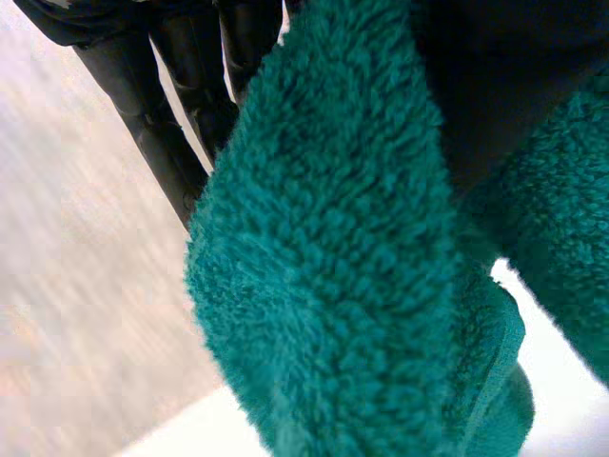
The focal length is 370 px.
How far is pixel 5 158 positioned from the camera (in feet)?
1.455

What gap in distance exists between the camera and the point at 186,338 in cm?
51.3

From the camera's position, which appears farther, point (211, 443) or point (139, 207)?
point (139, 207)

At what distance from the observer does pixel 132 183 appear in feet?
1.640

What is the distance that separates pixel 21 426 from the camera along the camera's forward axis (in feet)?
1.415

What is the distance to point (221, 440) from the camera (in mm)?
391

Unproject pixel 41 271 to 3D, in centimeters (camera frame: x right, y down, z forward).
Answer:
(-32.1, 4.9, 45.0)

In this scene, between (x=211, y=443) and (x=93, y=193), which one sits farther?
(x=93, y=193)

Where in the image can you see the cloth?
[333, 248]

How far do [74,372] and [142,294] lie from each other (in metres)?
0.119

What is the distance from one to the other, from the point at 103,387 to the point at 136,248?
7.06 inches

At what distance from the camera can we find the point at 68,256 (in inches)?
18.23

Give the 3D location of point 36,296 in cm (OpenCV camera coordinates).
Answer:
(-32.4, 7.8, 44.6)

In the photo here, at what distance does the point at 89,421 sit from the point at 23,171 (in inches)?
12.50

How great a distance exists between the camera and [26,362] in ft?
1.435

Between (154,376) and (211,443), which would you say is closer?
(211,443)

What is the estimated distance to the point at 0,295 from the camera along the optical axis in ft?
1.418

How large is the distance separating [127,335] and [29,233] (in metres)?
0.172
